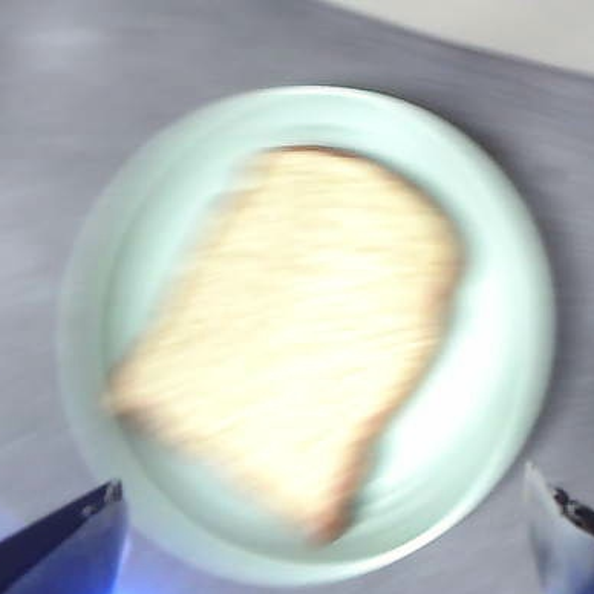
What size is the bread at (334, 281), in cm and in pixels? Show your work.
Real span ≈ 14.2 cm
Opposite edges: (216, 466), (401, 179)
Apparent span = √((401 − 216)² + (466 − 179)²) = 341 px
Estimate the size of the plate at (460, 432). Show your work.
Real span ≈ 19.8 cm
Opposite edges: (306, 88), (306, 582)
Apparent span = 582 − 88 = 494 px
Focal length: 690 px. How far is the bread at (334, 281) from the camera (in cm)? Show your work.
Depth = focal length × real span / apparent span = 690 × 14.2 / 341 = 28.7 cm
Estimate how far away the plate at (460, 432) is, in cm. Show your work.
Depth = focal length × real span / apparent span = 690 × 19.8 / 494 = 27.7 cm
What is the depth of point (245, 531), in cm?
28.7
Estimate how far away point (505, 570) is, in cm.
26.7
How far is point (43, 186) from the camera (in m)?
0.352
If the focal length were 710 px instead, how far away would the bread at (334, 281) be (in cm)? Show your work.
Depth = focal length × real span / apparent span = 710 × 14.2 / 341 = 29.6 cm
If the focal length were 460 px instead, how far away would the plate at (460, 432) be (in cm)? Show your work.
Depth = focal length × real span / apparent span = 460 × 19.8 / 494 = 18.4 cm
